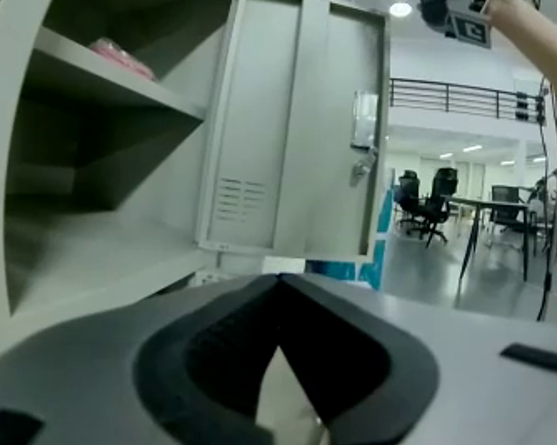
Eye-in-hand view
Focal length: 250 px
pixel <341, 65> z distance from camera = 332 millimeters.
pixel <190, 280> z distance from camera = 372 millimeters.
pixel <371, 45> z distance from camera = 328 millimeters.
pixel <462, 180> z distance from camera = 5045 millimeters.
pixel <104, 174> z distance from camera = 450 millimeters.
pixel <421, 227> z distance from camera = 4042 millimeters.
